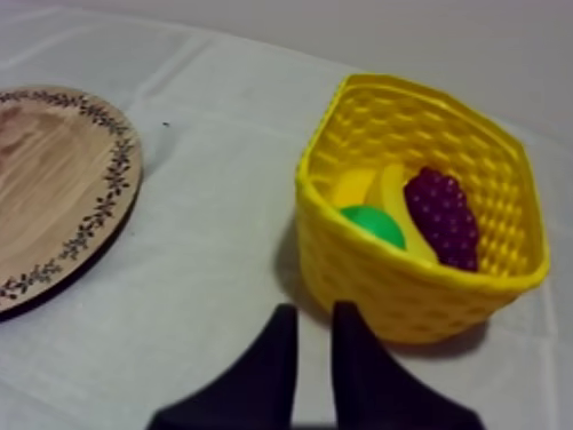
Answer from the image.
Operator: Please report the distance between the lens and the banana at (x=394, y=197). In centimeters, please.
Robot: Estimated at 37.5 centimeters.
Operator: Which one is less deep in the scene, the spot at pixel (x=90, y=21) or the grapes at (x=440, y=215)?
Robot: The grapes at (x=440, y=215), it seems.
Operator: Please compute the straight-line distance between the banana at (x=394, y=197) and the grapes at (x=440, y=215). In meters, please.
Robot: I'd say 0.044 meters.
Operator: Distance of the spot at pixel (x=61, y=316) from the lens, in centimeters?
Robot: Depth: 27.5 centimeters.
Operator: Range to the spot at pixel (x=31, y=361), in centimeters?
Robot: About 24.7 centimeters from the camera.
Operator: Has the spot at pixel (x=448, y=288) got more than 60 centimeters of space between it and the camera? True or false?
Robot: false
